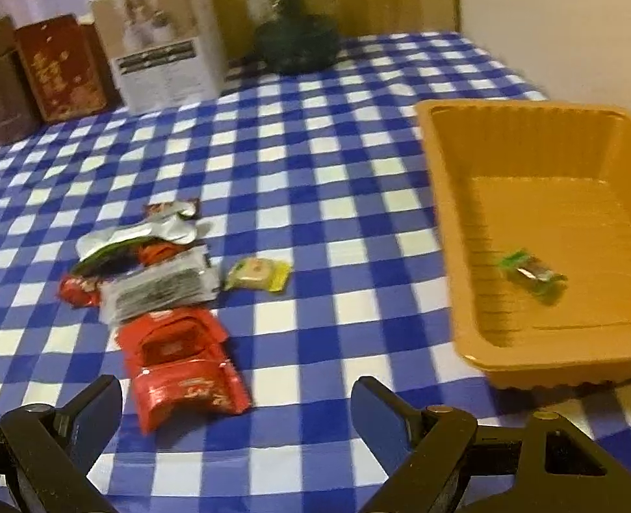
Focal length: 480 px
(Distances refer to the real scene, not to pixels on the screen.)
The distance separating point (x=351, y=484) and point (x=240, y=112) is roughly 471 millimeters.
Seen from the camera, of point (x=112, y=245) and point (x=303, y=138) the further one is point (x=303, y=138).
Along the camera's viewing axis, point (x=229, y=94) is 632 millimeters out.
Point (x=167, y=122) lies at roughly 592 millimeters from the camera.
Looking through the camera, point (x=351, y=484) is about 232 millimeters away.
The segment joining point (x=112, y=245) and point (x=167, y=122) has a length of 277 millimeters.
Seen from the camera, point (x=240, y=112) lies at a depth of 581 millimeters.
